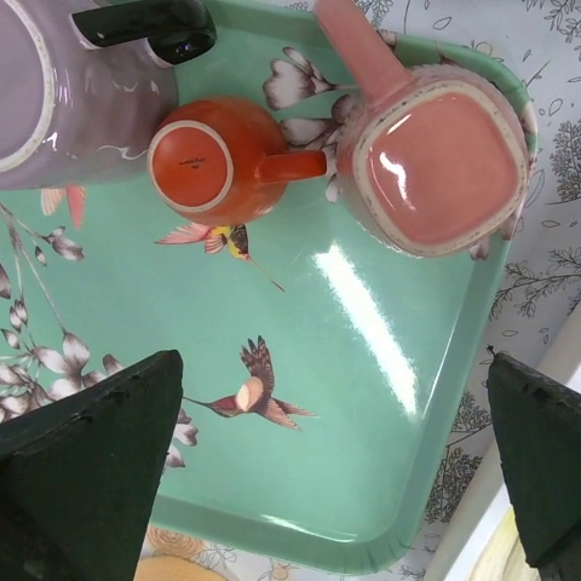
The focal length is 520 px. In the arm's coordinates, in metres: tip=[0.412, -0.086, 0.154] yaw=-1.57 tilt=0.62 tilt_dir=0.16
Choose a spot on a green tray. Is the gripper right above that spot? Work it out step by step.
Green tray: pixel (305, 495)
Spot straight below the gripper: (363, 265)
Offset right in the image: about -0.035 m
Offset up in the image: about -0.150 m
Image right, in the arm's axes = (cos(yaw), sin(yaw)) = (cos(-1.57), sin(-1.57)) = (0.001, -1.000)
Image up, in the arm's axes = (-sin(yaw), cos(yaw)) = (1.000, 0.001)
Move = offset right * image right + offset up * image up = -0.035 * (0.001, -1.000) + (-0.150) * (1.000, 0.001) = (-0.150, 0.035) m
Target = tip + move = (0.412, -0.086) + (-0.150, 0.035) = (0.262, -0.051) m
Distance to move = sqrt((-0.150)^2 + 0.035^2) = 0.154 m
Lined up (within 0.02 m)? 0.154 >= 0.02, so no
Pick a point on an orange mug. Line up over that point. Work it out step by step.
Orange mug: pixel (224, 166)
Spot straight below the gripper: (363, 265)
Offset right in the image: about -0.055 m
Offset up in the image: about 0.053 m
Image right, in the arm's axes = (cos(yaw), sin(yaw)) = (cos(-1.57), sin(-1.57)) = (0.001, -1.000)
Image up, in the arm's axes = (-sin(yaw), cos(yaw)) = (1.000, 0.001)
Move = offset right * image right + offset up * image up = -0.055 * (0.001, -1.000) + 0.053 * (1.000, 0.001) = (0.053, 0.055) m
Target = tip + move = (0.412, -0.086) + (0.053, 0.055) = (0.465, -0.031) m
Distance to move = sqrt(0.053^2 + 0.055^2) = 0.076 m
Lined up already (within 0.02 m)? 0.076 >= 0.02, so no
